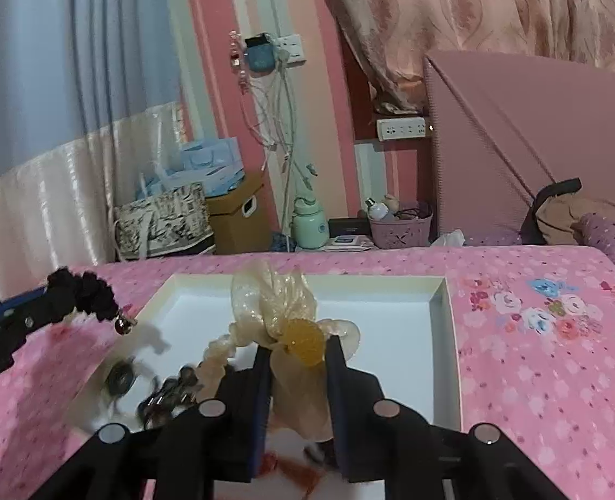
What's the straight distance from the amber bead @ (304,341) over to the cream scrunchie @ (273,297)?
approx. 0.020 m
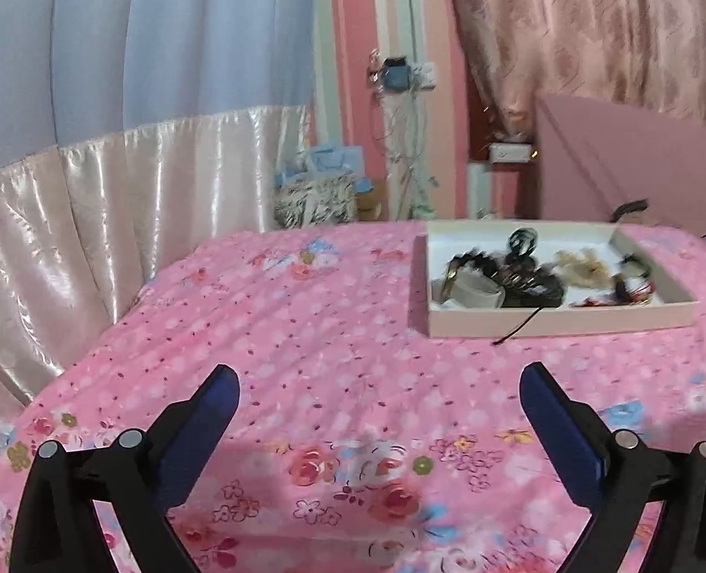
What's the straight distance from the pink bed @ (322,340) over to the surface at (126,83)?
approx. 0.483 m
